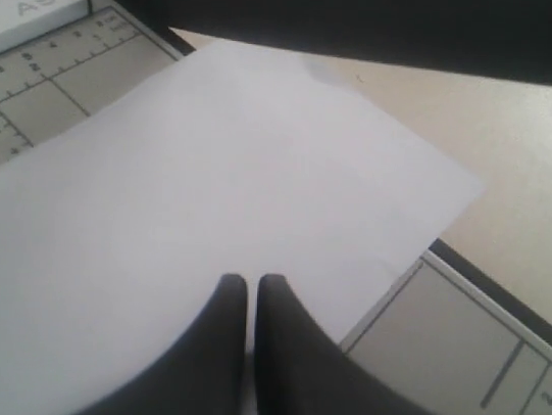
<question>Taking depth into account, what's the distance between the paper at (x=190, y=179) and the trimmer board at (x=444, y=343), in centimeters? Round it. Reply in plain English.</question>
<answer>Looks like 9 cm.</answer>
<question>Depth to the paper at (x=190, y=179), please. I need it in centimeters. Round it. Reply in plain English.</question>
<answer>16 cm, roughly.</answer>
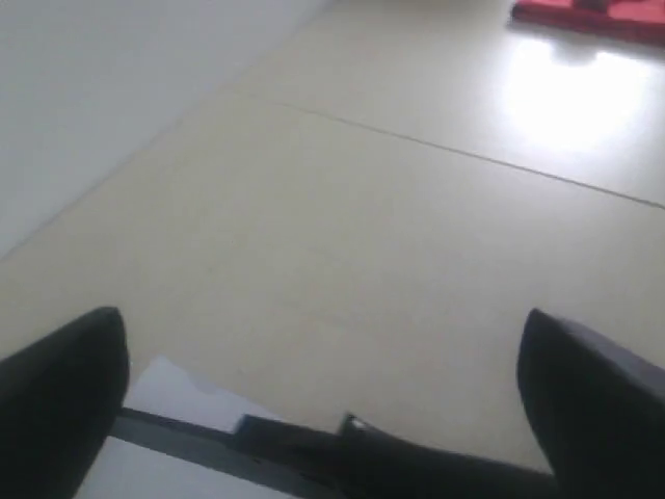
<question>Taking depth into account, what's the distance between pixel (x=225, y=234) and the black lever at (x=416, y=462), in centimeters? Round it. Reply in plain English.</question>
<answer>Looks like 32 cm.</answer>
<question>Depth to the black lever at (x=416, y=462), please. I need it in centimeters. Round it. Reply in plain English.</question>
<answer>15 cm, roughly.</answer>
